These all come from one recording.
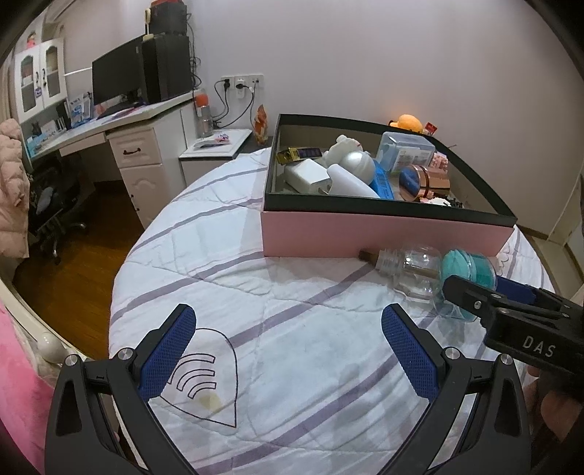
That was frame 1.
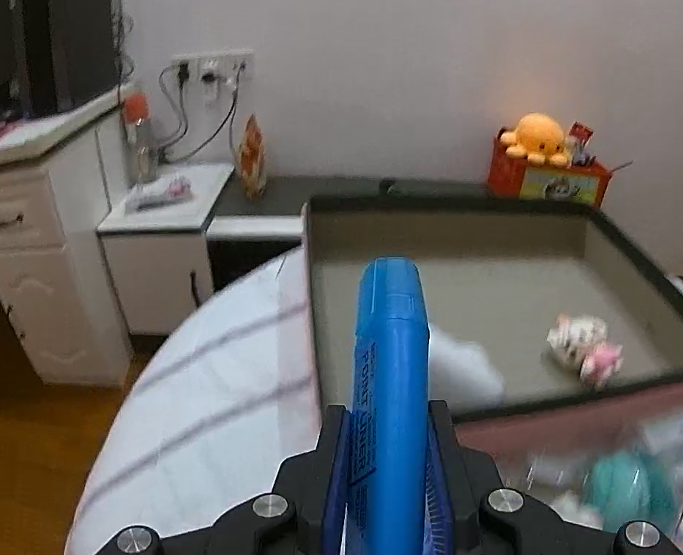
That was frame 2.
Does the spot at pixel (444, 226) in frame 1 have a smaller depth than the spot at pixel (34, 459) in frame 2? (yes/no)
Yes.
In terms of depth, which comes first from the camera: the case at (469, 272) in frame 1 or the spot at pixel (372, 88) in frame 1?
case at (469, 272) in frame 1
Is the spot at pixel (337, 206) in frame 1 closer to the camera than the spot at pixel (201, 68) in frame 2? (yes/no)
Yes.
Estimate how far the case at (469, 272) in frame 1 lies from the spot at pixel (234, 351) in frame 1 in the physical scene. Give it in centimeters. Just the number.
17.3
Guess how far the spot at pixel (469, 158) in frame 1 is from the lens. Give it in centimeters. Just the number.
110.8
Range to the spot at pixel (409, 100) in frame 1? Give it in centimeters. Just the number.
97.4
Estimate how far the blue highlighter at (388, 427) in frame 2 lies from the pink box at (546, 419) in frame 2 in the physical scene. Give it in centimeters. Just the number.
14.4
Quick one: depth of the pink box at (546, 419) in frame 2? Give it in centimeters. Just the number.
20.4
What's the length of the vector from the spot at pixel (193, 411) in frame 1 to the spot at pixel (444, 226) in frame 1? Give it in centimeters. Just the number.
22.6
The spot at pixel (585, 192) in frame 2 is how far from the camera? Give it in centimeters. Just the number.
116.7
